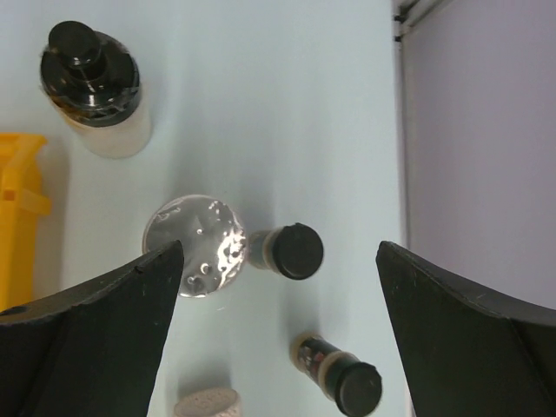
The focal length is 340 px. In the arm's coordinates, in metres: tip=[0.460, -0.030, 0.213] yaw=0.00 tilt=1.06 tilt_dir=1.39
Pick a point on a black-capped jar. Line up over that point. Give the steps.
Black-capped jar: at (89, 73)
Going straight down, the gripper lands at: (223, 256)
Error right in the image ~ -0.096 m
Error up in the image ~ 0.104 m
Image right, in the arm's axes = (cos(yaw), sin(yaw)) = (cos(0.00), sin(0.00)) = (1.000, 0.000)
Image up, in the arm's axes = (-sin(yaw), cos(yaw)) = (0.000, 1.000)
Move = error right * image right + error up * image up = -0.096 * (1.000, 0.000) + 0.104 * (0.000, 1.000) = (-0.096, 0.104) m
Target = tip + move = (0.460, -0.030) + (-0.096, 0.104) = (0.364, 0.074) m
Distance to move = sqrt((-0.096)**2 + 0.104**2) = 0.142 m
Already lined up (within 0.02 m)? 0.142 >= 0.02, so no
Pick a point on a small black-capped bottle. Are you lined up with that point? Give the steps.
Small black-capped bottle: at (291, 250)
Going straight down, the gripper lands at: (223, 256)
Error right in the image ~ 0.037 m
Error up in the image ~ 0.002 m
Image right, in the arm's axes = (cos(yaw), sin(yaw)) = (cos(0.00), sin(0.00)) = (1.000, 0.000)
Image up, in the arm's axes = (-sin(yaw), cos(yaw)) = (0.000, 1.000)
Move = error right * image right + error up * image up = 0.037 * (1.000, 0.000) + 0.002 * (0.000, 1.000) = (0.037, 0.002) m
Target = tip + move = (0.460, -0.030) + (0.037, 0.002) = (0.497, -0.028) m
Distance to move = sqrt(0.037**2 + 0.002**2) = 0.037 m
Lined up (within 0.02 m)? 0.037 >= 0.02, so no
